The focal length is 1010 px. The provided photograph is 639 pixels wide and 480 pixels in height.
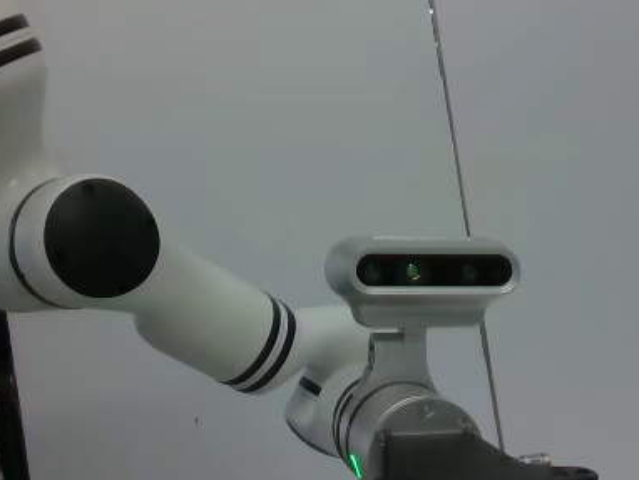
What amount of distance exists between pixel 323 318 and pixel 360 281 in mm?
110

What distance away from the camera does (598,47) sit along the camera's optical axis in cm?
85.5

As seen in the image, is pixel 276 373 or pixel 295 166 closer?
pixel 276 373

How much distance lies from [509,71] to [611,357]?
0.262 metres

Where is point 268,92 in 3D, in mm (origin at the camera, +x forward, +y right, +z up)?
(860, -43, 125)

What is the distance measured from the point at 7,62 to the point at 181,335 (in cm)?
16.5

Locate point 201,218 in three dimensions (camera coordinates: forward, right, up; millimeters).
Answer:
(863, -99, 19)

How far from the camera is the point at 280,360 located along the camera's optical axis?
22.25 inches

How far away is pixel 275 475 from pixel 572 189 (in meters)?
0.351

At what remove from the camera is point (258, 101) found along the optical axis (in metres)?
0.860

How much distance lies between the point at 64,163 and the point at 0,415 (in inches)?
8.58

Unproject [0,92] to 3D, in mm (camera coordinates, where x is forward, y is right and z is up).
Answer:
(524, -161, 75)

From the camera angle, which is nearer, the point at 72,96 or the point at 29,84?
the point at 29,84

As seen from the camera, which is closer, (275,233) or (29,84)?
(29,84)

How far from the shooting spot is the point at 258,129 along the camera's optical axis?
861mm

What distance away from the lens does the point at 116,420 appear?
87.1cm

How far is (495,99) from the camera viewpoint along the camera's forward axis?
85.8cm

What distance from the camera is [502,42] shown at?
2.810ft

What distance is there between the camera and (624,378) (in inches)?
34.10

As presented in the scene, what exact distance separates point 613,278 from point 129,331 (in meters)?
0.414

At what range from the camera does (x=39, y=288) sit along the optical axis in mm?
511
